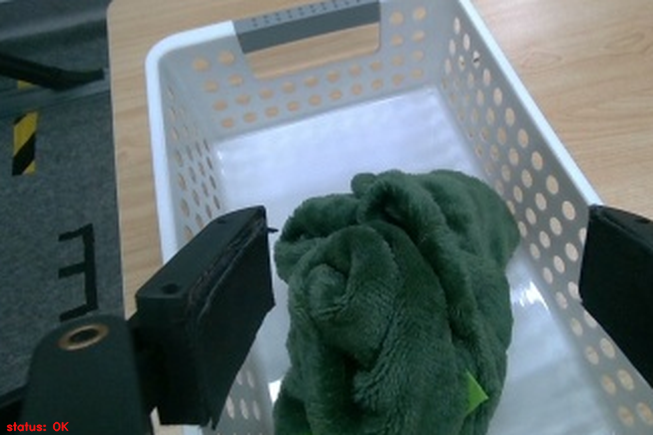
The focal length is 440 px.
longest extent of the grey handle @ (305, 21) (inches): 3.1
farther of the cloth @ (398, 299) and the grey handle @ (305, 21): grey handle
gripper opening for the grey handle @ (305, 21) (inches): 0.6
